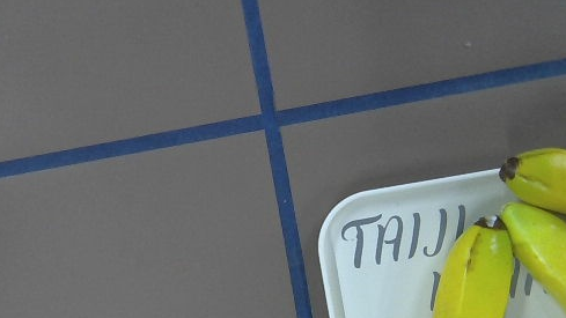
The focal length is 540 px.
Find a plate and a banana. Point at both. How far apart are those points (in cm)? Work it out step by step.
Plate: at (387, 237), depth ≈ 34.2 cm
Banana: at (555, 179), depth ≈ 30.6 cm
Gap in the image plane ≈ 9.1 cm
Depth gap = 34.2 - 30.6 = 3.6 cm
Total distance = sqrt(gap in the image plane^2 + depth gap^2) = sqrt(9.1^2 + 3.6^2) = 9.8 cm
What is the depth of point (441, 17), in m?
0.332
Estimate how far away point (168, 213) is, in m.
0.347
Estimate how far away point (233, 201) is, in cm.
34.5
